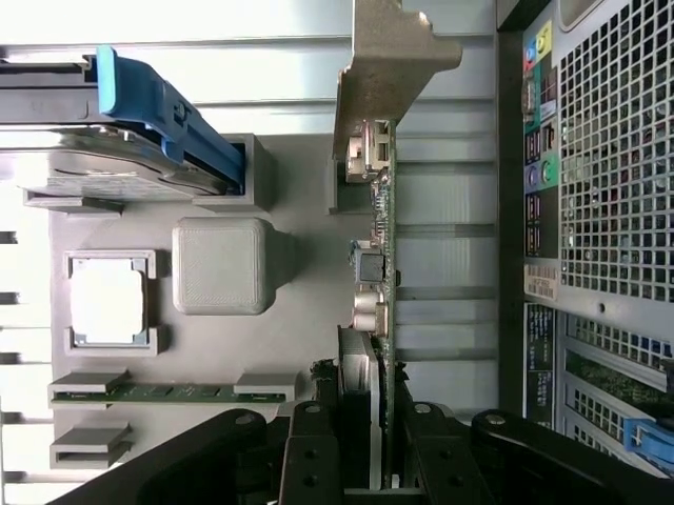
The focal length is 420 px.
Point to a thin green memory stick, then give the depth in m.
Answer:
(169, 394), 0.247 m

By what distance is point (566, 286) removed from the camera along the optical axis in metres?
0.201

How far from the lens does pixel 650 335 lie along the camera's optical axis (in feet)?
0.481

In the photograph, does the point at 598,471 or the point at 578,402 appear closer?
the point at 598,471

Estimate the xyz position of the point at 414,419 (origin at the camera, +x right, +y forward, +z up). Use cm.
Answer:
(2.0, 10.5, -4.1)

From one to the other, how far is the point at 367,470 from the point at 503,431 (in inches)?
1.62

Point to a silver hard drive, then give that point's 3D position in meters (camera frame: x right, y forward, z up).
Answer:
(115, 179), at (-0.090, 0.168, 0.032)

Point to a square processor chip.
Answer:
(104, 300)

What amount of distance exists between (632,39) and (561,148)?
0.057 metres

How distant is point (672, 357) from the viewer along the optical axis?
0.138 meters

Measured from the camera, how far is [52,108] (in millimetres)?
110

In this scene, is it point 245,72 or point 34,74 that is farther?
point 245,72

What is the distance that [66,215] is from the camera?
0.260 meters

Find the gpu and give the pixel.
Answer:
[381,242]

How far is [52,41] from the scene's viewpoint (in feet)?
0.877

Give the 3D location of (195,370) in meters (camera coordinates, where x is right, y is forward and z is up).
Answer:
(-0.089, 0.263, -0.072)

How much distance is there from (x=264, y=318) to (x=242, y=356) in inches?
1.11

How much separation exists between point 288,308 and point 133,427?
126 millimetres

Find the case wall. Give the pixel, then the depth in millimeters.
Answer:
(611,210), 168 millimeters

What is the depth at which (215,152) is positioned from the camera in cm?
18.0

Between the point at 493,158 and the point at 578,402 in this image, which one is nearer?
the point at 578,402

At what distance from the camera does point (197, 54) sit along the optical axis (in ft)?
0.867
